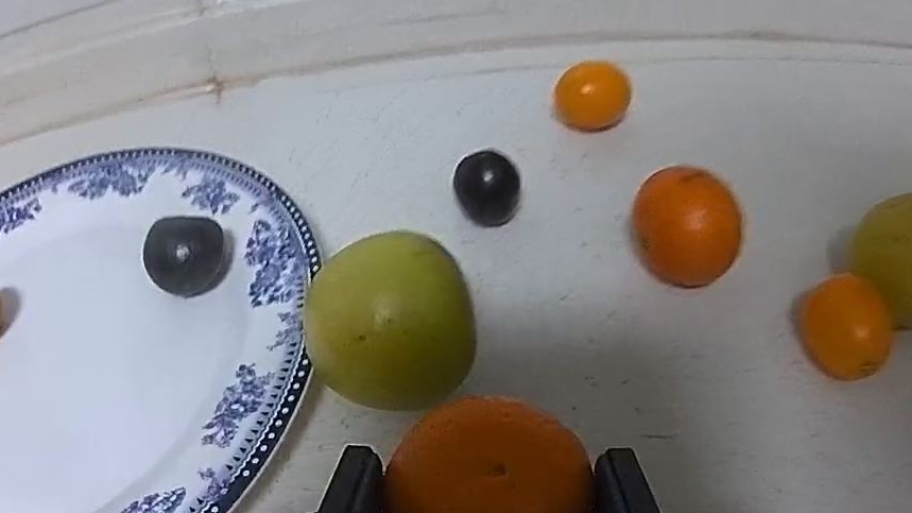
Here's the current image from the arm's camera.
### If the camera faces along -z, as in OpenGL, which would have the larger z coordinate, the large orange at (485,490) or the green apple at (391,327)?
The large orange.

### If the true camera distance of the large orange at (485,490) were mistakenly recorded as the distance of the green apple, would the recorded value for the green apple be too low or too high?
Too low.

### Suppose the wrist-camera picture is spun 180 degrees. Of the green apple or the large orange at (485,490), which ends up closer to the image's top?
The large orange.

